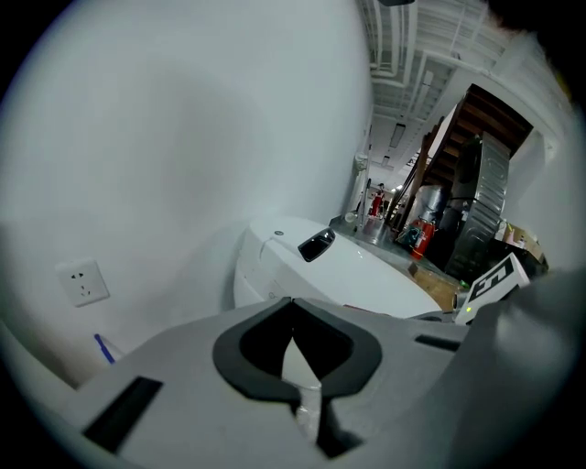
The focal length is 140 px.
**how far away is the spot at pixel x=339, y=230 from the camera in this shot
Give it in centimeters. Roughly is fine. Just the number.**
150

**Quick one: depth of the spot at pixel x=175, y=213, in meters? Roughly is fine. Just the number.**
0.22

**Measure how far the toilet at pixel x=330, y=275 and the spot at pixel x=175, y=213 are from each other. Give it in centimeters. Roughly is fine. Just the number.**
33

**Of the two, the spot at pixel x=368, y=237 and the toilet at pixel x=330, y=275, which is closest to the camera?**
toilet at pixel x=330, y=275

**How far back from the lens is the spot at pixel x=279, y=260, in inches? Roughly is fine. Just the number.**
10

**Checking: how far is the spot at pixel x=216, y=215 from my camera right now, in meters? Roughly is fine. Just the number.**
0.31

